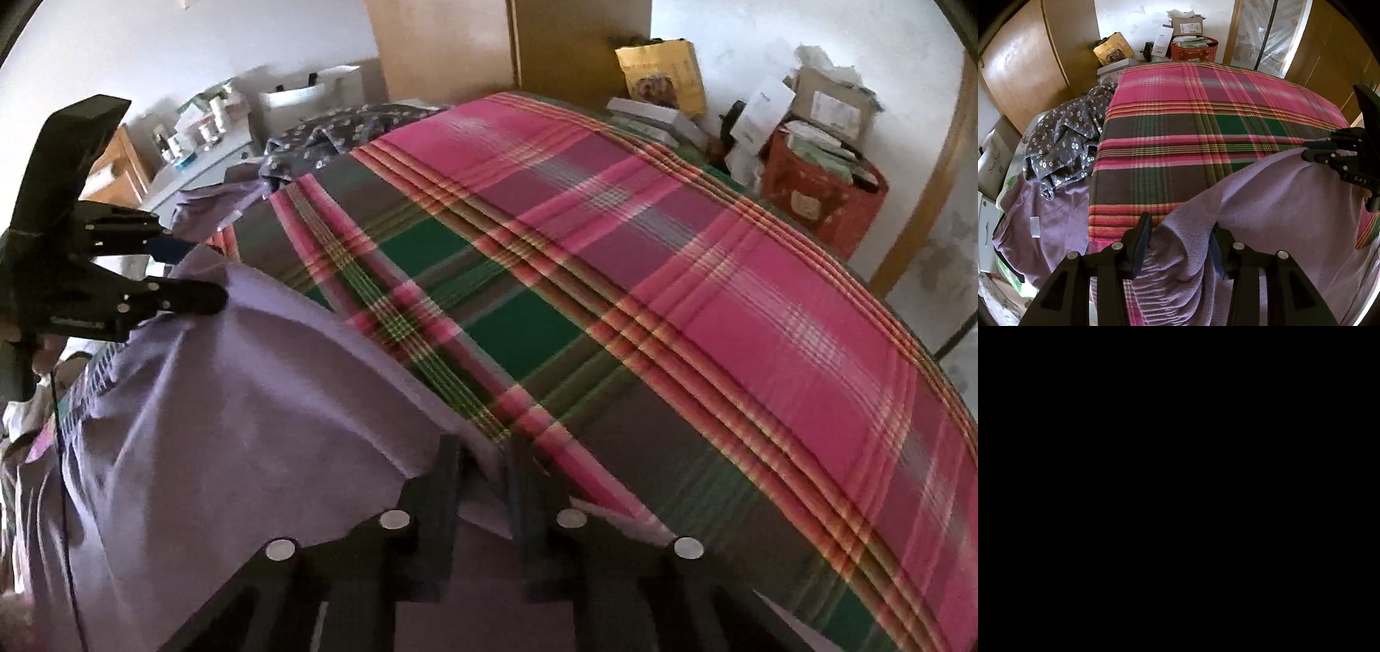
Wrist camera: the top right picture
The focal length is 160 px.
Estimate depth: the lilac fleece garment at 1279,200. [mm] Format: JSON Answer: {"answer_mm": 133}
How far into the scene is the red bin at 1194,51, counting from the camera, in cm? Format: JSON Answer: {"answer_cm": 67.7}
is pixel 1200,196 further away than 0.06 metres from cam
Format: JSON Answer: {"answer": true}
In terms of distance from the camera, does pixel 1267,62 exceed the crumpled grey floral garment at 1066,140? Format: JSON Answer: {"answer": true}
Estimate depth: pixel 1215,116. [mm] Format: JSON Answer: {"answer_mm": 187}
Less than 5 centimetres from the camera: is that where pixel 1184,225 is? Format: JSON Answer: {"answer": false}
